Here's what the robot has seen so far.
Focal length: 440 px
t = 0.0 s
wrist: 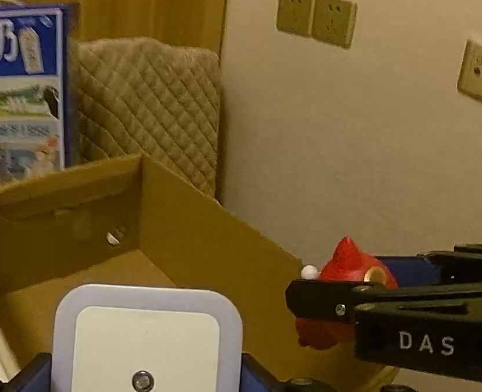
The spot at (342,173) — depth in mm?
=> Approx. 840 millimetres
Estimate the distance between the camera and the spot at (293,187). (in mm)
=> Approx. 926 millimetres
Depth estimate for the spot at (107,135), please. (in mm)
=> Approx. 721 millimetres
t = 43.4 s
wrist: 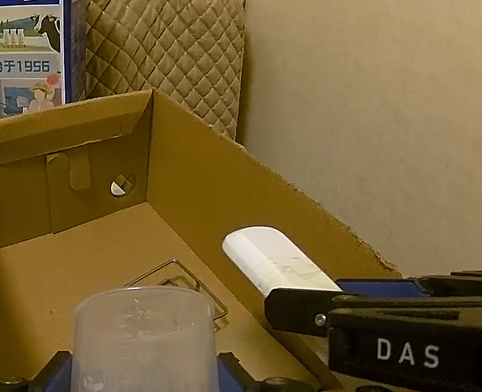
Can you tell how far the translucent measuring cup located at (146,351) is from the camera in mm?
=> Approx. 128 millimetres
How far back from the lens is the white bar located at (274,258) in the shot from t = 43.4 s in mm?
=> Approx. 212 millimetres
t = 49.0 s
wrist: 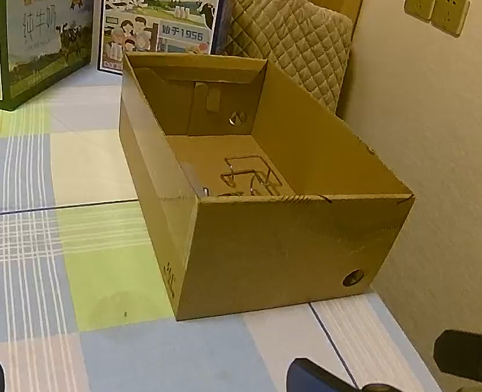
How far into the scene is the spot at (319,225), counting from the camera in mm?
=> Approx. 352 millimetres
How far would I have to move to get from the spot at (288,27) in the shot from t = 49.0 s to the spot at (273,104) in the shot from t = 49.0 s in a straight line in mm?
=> Approx. 381 millimetres
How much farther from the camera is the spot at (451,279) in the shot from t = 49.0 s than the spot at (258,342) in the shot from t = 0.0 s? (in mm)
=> 488 millimetres
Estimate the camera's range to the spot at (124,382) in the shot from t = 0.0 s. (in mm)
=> Approx. 121 millimetres
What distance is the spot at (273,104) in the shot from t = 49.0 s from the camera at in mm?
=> Approx. 619 millimetres
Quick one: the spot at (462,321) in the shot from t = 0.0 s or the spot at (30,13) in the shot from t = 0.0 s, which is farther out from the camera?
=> The spot at (30,13) in the shot from t = 0.0 s
